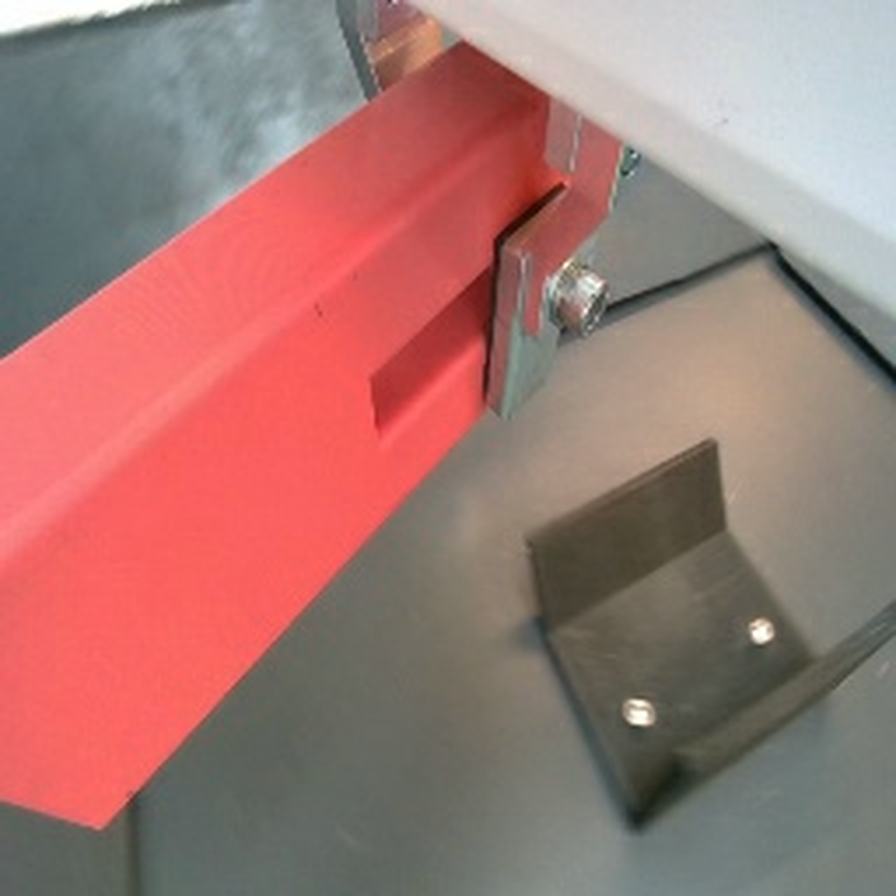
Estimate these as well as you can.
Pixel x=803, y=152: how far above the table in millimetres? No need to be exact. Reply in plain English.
It's 239 mm up.
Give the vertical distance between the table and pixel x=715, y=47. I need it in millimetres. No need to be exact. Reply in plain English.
It's 242 mm up.
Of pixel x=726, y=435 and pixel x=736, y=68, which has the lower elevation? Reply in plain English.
Pixel x=726, y=435 is lower.
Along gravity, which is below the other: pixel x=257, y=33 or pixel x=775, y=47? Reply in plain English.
Pixel x=257, y=33 is lower.
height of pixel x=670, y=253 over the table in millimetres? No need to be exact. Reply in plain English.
Its height is 16 mm.
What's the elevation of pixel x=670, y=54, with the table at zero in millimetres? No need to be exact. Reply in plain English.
Its height is 241 mm.
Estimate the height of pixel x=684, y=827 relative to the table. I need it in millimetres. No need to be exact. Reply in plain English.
It's 0 mm up.
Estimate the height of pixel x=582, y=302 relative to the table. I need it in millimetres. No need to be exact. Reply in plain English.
Its height is 191 mm.
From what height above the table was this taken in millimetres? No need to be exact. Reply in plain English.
It's 270 mm up.
